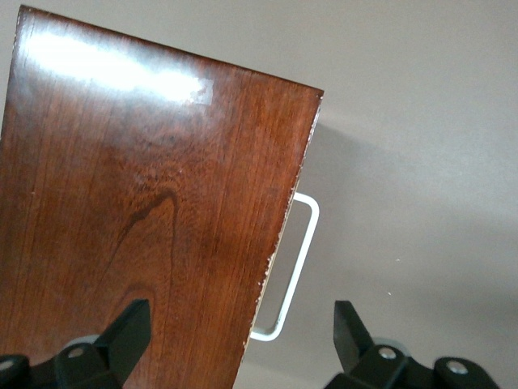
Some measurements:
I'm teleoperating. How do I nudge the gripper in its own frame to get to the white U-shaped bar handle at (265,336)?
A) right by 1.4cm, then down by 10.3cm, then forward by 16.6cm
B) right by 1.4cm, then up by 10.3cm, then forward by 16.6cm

A) right by 1.4cm, then down by 10.3cm, then forward by 16.6cm

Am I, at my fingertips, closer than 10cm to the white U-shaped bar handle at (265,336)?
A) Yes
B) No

B) No

